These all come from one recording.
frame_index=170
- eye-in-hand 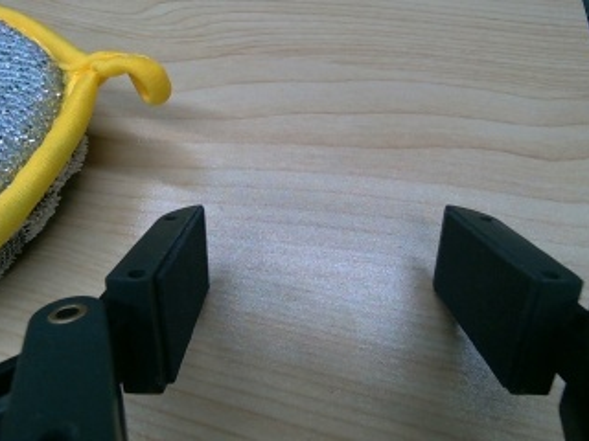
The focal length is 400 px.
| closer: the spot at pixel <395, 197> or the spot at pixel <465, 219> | the spot at pixel <465, 219> |
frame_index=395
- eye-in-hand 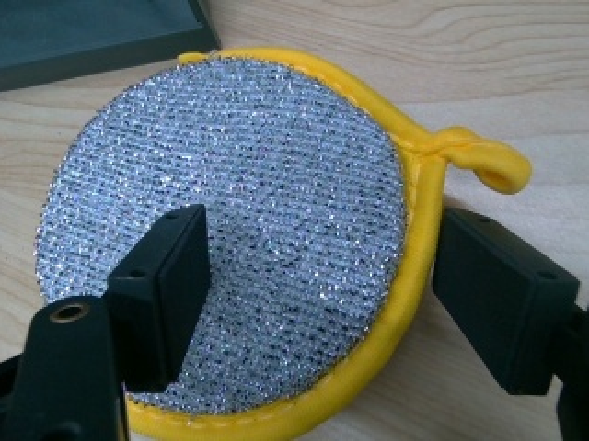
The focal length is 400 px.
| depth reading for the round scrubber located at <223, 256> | 10.6 cm |
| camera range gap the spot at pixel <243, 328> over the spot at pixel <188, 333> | 2.4 cm |
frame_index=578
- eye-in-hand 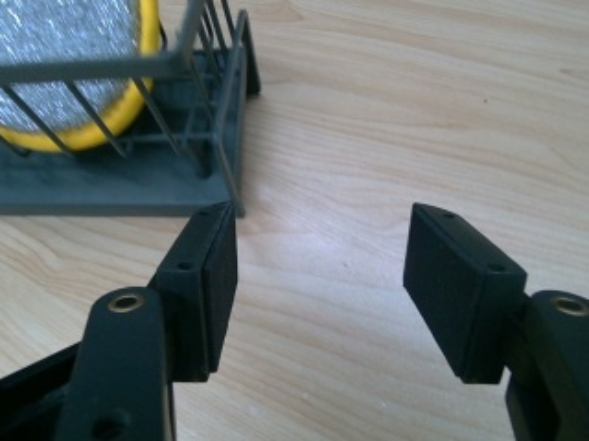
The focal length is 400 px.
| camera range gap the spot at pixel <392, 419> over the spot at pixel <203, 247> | 8.2 cm |
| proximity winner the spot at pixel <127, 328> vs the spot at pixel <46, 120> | the spot at pixel <127, 328> |
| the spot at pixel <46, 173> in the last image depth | 22.9 cm |
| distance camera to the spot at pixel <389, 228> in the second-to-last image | 10.0 cm |
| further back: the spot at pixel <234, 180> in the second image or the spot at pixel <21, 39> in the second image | the spot at pixel <21, 39> in the second image |
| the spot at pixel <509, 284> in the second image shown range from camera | 7.1 cm |
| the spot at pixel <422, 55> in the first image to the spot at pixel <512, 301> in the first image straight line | 11.3 cm |
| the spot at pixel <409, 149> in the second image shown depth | 11.0 cm |
